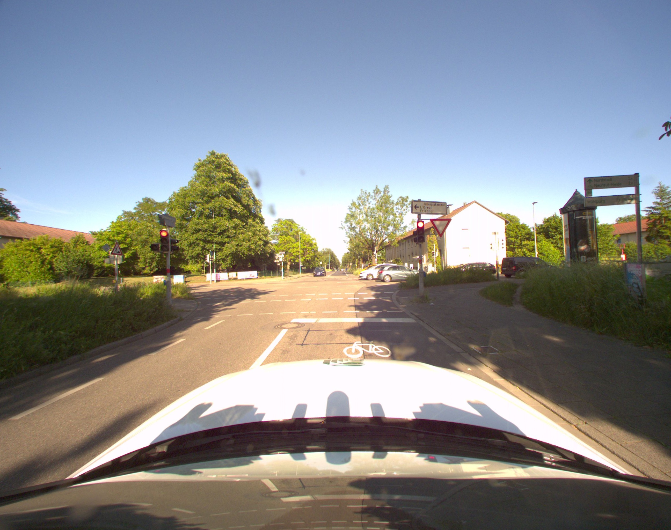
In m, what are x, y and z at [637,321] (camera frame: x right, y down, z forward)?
(5.16, 1.00, 4.36)

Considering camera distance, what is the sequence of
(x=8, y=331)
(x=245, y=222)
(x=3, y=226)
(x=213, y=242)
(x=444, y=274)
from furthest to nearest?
(x=3, y=226) > (x=245, y=222) > (x=213, y=242) > (x=444, y=274) > (x=8, y=331)

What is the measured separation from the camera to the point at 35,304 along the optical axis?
18.1 feet

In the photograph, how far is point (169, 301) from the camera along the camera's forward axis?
822 cm

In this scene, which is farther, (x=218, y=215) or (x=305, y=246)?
(x=305, y=246)

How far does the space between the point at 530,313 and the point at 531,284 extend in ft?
5.32

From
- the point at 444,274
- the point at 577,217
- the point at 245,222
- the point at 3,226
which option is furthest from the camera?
the point at 3,226

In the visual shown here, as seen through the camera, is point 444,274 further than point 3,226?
No

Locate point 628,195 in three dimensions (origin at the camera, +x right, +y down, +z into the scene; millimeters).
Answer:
(5973, -1382, 5195)

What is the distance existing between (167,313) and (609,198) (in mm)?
11428

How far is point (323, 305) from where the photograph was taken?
9435 mm

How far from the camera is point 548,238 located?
3351cm

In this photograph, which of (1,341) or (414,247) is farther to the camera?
(414,247)

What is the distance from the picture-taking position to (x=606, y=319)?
4910 mm

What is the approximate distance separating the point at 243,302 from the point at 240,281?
20.9m

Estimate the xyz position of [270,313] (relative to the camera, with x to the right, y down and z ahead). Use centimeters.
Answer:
(-227, 160, 824)

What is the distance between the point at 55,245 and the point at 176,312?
39807 mm

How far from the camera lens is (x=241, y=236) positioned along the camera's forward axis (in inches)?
1160

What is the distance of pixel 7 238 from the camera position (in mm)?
35793

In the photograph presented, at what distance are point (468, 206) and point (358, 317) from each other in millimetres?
36331

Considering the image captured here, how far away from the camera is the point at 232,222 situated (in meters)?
30.5

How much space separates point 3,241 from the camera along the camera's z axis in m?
35.3

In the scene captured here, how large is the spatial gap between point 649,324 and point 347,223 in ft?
116
